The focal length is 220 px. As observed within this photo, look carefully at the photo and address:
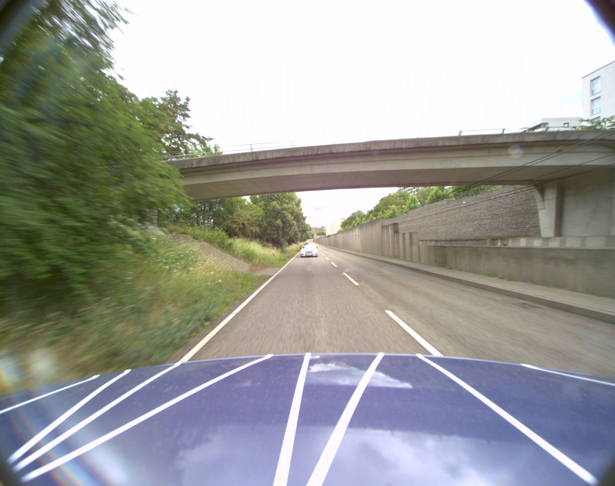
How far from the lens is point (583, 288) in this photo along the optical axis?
189 inches

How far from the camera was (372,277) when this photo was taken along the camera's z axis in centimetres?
972

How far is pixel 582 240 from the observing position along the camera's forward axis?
1191 cm

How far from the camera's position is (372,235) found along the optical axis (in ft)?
68.7

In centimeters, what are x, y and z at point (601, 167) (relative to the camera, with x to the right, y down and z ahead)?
(1363, -361, 1007)

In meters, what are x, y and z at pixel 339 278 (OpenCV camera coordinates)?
(1.38, 1.49, 9.69)

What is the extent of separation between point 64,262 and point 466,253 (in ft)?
36.3

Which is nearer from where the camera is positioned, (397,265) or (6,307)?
(6,307)

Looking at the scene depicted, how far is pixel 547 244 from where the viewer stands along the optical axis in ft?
44.8

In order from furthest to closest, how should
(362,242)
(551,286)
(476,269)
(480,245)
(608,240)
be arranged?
(362,242)
(480,245)
(608,240)
(476,269)
(551,286)

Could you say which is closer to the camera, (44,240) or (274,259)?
(44,240)

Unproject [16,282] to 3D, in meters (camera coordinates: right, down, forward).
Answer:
(-3.77, 0.47, 2.78)

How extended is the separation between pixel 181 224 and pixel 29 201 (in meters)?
18.5

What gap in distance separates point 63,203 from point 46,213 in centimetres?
47

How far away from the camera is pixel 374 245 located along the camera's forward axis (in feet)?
67.7

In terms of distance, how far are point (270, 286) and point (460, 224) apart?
22.6 meters

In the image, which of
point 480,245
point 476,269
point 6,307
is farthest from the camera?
point 480,245

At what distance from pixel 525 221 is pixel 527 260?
1391 cm

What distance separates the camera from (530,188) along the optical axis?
1460 centimetres

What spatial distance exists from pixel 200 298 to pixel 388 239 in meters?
14.5

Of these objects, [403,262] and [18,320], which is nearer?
[18,320]

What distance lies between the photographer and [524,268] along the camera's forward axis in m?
6.11

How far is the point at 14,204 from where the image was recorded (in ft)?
9.97
